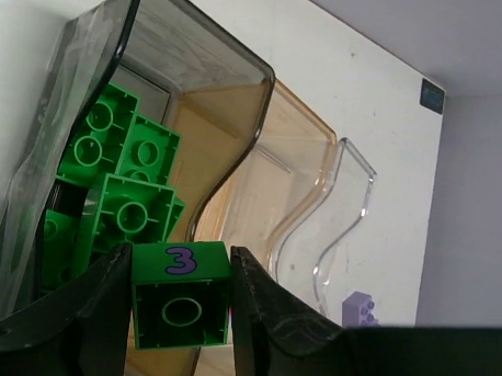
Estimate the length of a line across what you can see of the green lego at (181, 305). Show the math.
True span: about 3.3 cm
Endpoints: (180, 244), (183, 346)
Span in pixels = sqrt((183 - 180)^2 + (346 - 244)^2) = 102 px
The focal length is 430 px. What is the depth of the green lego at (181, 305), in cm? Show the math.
Distance = focal length * true span / span in pixels = 430 * 3.3 / 102 = 13.9 cm
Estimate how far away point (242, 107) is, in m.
0.207
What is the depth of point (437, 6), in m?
0.335
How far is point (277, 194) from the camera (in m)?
0.337
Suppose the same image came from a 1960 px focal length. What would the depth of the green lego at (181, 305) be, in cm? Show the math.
Distance = focal length * true span / span in pixels = 1960 * 3.3 / 102 = 63.4 cm
